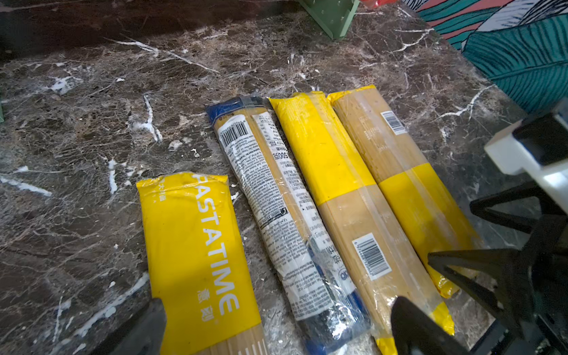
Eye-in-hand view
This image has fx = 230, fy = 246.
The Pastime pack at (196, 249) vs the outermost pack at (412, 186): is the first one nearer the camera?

Yes

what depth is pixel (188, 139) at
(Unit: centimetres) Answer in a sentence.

From the viewpoint of this photo, pixel (188, 139) is 27.9 cm away.

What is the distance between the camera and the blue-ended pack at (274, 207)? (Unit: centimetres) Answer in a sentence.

The estimated depth of the blue-ended pack at (274, 207) from the camera is 22.9 cm.

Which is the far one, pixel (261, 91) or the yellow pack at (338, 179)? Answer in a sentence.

Comparing pixel (261, 91) with the yellow pack at (338, 179), the object at greater depth is pixel (261, 91).

